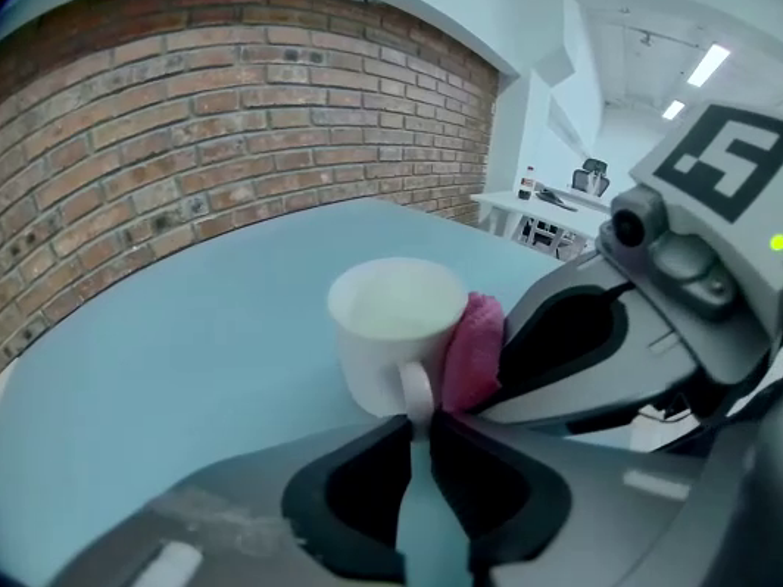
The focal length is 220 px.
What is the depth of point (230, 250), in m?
0.375
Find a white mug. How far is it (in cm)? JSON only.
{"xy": [381, 343], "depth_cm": 11.1}
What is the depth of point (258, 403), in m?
0.153
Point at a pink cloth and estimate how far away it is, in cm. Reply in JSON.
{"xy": [470, 378], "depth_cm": 10.4}
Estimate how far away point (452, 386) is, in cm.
10.8
